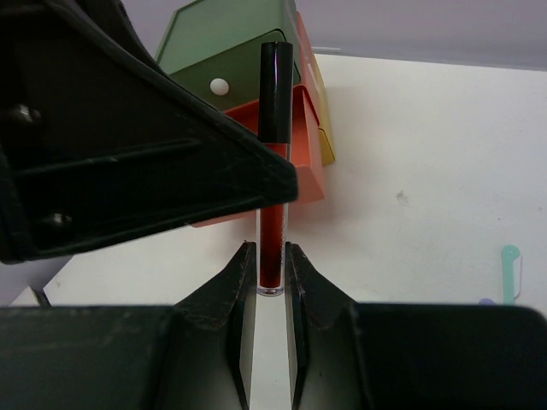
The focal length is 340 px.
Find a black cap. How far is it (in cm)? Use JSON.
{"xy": [276, 53], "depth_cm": 12.6}
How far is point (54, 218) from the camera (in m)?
0.09
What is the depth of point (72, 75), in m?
0.09
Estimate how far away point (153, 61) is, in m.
0.10
